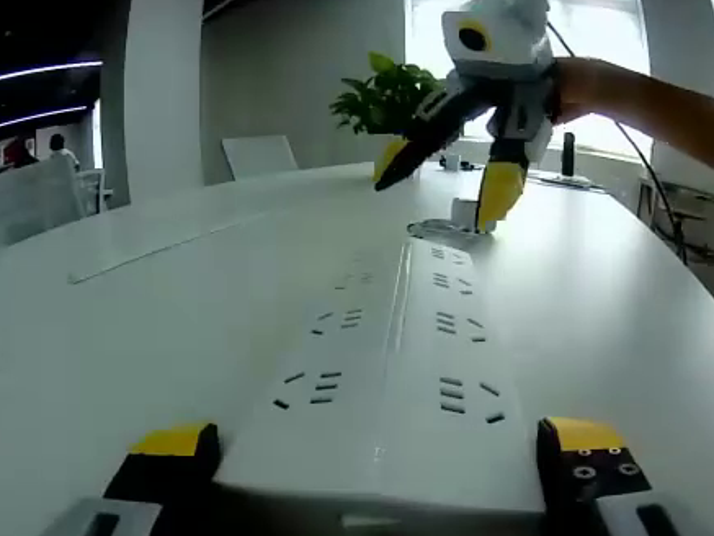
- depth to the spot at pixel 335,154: 2.6 meters
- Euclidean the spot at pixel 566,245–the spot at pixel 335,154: 2.5 meters
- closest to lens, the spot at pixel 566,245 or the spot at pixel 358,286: the spot at pixel 358,286
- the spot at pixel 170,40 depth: 1.9 meters
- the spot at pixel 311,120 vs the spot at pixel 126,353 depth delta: 2.4 meters
